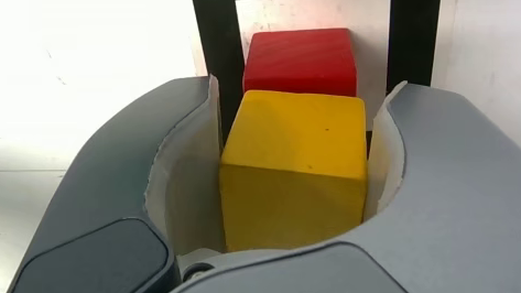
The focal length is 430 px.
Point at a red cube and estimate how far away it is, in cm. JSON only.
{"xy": [299, 62], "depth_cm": 15.9}
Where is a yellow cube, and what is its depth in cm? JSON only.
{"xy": [294, 167], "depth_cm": 11.2}
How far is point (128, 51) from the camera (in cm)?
20.2
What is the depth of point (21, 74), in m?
0.222
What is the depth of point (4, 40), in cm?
21.1
